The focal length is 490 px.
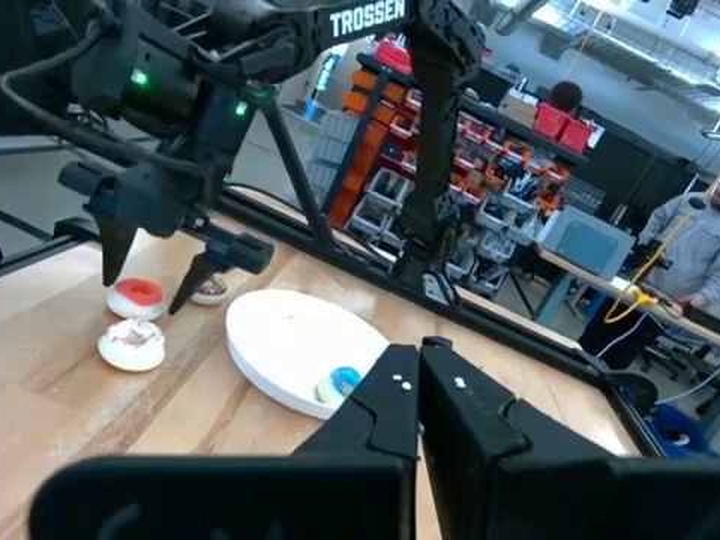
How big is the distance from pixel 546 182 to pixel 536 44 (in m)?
2.966

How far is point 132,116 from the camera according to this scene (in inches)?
13.75

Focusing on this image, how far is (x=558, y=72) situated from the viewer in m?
4.431

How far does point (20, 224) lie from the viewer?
1.984m

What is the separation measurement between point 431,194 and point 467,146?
159.1 centimetres

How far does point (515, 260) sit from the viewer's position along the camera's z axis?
2224 mm

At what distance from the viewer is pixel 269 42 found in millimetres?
370

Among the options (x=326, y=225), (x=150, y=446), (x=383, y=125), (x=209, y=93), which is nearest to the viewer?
(x=150, y=446)

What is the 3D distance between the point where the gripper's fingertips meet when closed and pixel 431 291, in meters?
0.665

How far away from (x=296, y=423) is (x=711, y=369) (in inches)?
146.64

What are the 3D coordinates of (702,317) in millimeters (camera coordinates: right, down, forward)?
(1611, 222, 2237)

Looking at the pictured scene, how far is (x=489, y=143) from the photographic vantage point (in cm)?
213.5

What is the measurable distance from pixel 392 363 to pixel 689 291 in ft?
8.931

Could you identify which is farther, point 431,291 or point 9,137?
point 9,137

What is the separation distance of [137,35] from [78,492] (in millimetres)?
355

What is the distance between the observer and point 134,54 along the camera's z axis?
1.047 feet

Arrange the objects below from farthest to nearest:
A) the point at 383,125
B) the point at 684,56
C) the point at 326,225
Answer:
the point at 684,56 → the point at 383,125 → the point at 326,225

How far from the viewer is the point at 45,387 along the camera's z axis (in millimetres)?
330

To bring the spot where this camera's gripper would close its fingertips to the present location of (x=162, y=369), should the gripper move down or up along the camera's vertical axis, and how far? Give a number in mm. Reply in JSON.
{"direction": "down", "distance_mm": 62}

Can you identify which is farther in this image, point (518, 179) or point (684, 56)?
point (684, 56)

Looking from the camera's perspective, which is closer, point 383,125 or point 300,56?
point 300,56

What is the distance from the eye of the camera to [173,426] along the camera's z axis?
34.7cm

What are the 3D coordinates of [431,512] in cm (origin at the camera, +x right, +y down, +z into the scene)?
(5.6, 18.9, 37.6)

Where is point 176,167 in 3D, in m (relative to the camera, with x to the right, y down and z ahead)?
(-0.134, -0.075, 0.355)

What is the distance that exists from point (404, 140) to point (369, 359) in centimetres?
203.7

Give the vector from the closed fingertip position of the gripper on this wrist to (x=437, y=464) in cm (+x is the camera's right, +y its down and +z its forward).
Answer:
(0.1, 1.5, -2.4)

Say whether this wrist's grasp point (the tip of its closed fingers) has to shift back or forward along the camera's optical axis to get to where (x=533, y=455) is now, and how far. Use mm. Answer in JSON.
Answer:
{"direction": "back", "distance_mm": 52}
